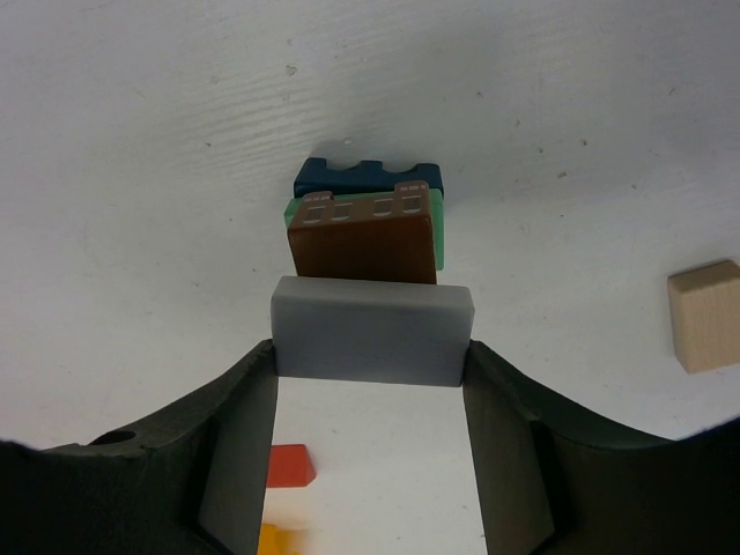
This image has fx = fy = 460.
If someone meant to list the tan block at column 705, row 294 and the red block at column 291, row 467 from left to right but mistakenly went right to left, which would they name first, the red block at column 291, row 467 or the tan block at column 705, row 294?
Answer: The tan block.
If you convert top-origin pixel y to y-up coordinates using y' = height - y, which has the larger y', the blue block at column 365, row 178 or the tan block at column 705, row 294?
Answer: The blue block.
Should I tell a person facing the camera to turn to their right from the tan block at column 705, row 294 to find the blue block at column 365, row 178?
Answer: Yes.
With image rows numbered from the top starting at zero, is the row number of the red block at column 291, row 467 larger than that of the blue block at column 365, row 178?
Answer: Yes.
